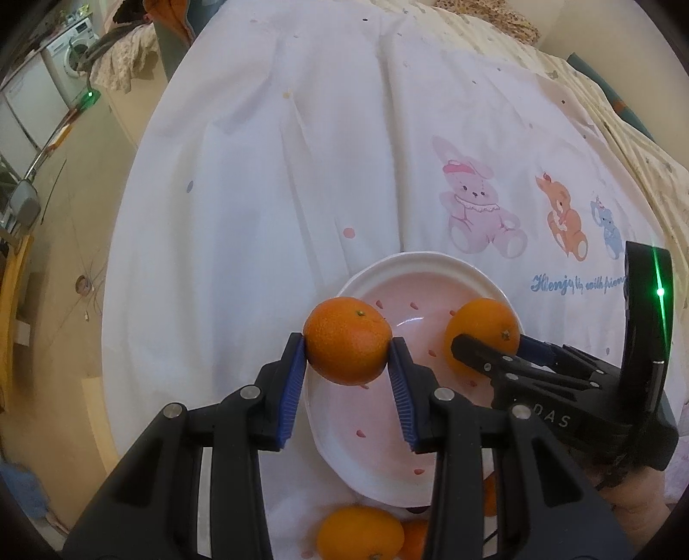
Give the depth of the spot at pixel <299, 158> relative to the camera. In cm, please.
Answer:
That's 23.2 centimeters.
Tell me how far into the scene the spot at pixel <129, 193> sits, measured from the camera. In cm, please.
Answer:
I'd estimate 18.4 centimeters.
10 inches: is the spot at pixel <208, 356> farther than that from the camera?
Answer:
No.
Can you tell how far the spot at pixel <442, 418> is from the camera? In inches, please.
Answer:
Depth: 2.7 inches.
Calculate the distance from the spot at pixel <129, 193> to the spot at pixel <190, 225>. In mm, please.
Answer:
I'd say 107 millimeters.
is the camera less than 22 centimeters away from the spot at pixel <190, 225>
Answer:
Yes.
